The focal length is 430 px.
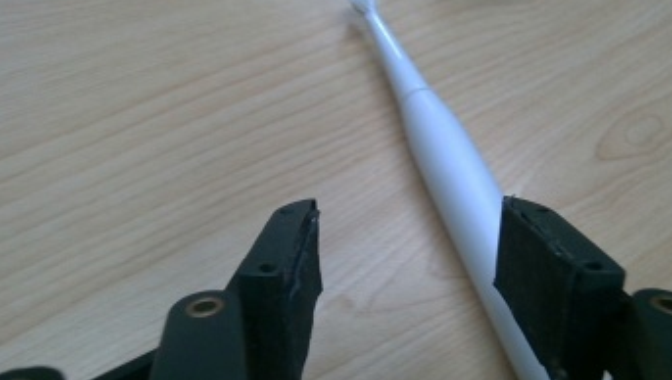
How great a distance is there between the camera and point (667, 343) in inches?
2.13

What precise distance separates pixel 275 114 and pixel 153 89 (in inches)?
2.29

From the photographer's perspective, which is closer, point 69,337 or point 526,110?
point 69,337

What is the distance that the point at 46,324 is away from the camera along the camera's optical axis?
0.502ft

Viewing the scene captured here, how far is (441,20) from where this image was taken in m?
0.228

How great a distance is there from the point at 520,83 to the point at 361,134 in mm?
87

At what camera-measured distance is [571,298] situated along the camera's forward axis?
0.069 metres

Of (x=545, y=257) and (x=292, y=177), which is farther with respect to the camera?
(x=292, y=177)

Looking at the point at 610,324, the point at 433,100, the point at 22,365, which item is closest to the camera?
the point at 610,324

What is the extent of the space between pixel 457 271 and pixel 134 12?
0.670ft

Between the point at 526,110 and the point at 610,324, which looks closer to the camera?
the point at 610,324

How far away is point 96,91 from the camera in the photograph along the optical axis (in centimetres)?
20.3

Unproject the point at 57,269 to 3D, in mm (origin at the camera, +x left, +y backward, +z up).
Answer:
(103, -163, -30)

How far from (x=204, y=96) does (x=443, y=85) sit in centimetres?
11.3

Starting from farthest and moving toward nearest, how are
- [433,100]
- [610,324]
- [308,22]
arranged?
[308,22], [433,100], [610,324]

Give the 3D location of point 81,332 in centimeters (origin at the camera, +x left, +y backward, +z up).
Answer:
(8.9, -15.2, -5.0)

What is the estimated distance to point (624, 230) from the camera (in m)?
0.170

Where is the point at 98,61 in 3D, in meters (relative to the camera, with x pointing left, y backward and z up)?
(0.112, -0.211, 0.061)

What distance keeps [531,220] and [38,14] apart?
253 millimetres

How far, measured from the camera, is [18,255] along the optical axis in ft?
0.542

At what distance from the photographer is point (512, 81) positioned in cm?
20.8

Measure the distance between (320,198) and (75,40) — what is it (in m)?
0.148

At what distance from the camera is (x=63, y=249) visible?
0.166 m
